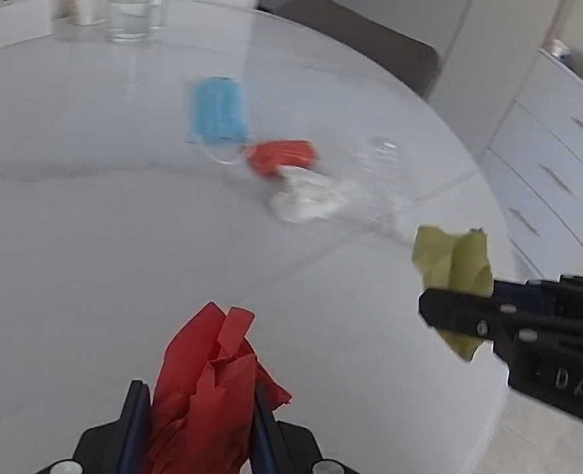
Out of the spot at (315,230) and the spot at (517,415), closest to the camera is the spot at (315,230).
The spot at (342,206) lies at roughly 44.9 cm from the camera.
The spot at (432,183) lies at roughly 55.6 cm from the camera.
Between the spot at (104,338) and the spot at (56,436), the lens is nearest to the spot at (56,436).
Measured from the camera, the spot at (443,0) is 170.0 cm away.
